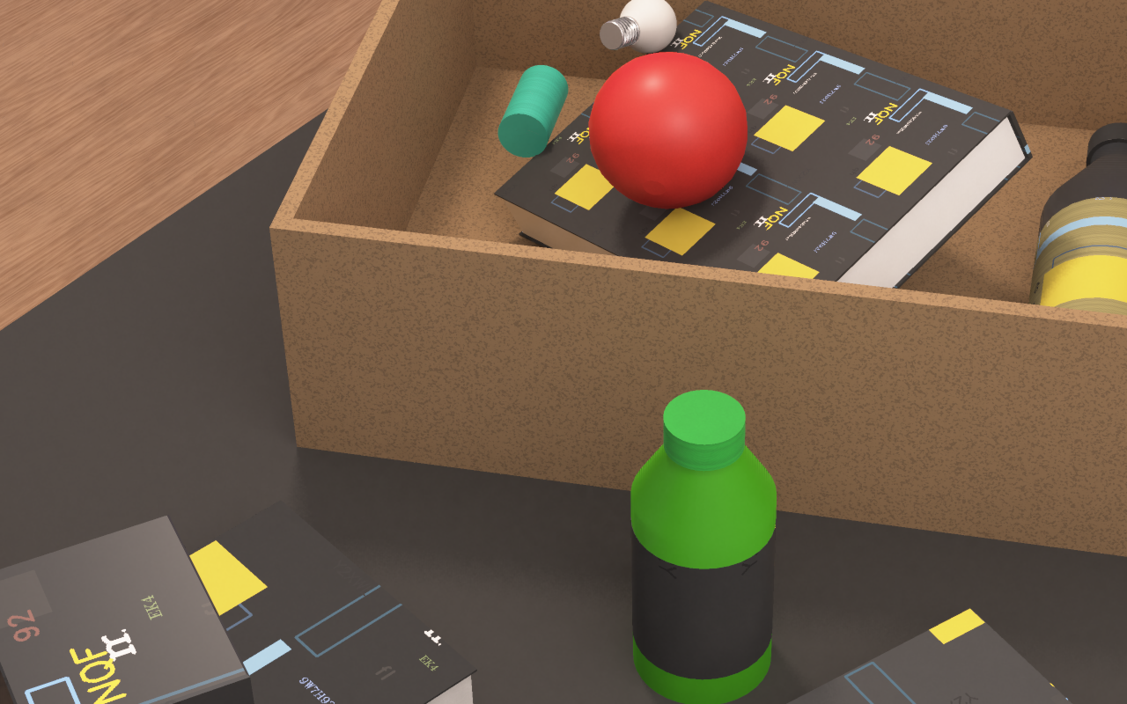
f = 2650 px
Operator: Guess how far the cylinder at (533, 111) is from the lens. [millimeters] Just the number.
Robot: 1233
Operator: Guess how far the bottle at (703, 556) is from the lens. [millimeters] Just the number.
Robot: 975
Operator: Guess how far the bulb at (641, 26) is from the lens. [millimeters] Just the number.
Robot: 1236
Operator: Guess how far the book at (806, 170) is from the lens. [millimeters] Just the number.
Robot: 1145
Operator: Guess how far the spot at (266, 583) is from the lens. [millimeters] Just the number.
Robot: 1047
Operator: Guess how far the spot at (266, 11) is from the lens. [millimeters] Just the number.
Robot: 2609
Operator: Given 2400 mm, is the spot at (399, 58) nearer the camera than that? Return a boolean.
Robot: True
